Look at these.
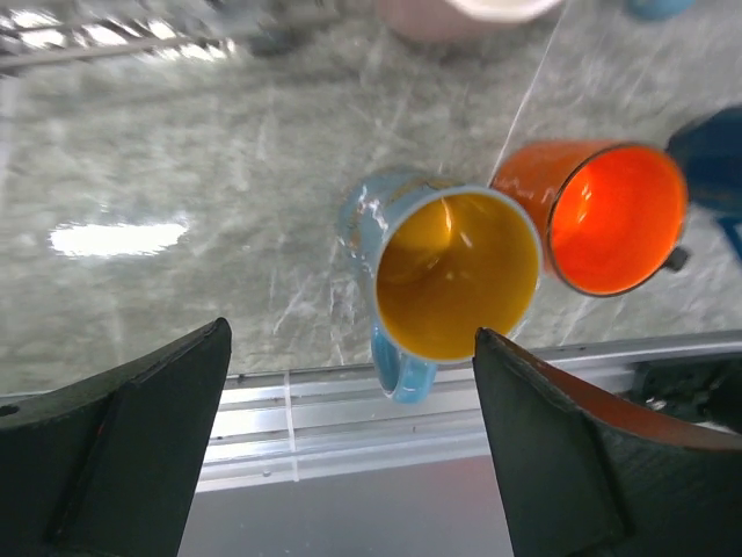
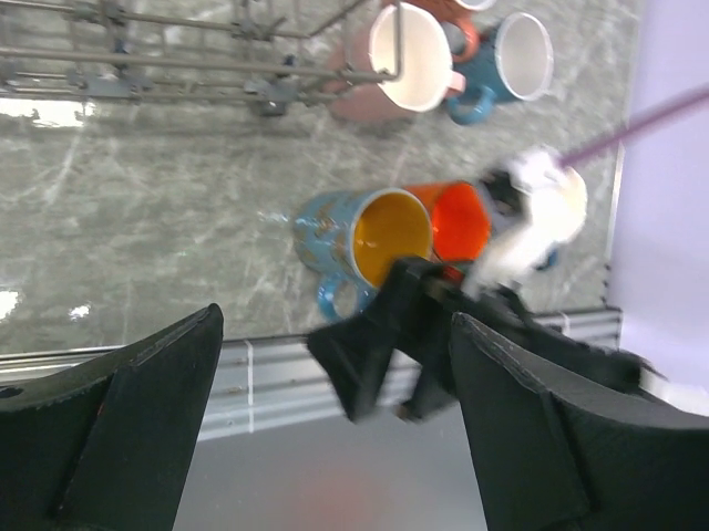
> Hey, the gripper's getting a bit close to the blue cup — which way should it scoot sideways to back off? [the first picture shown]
Left
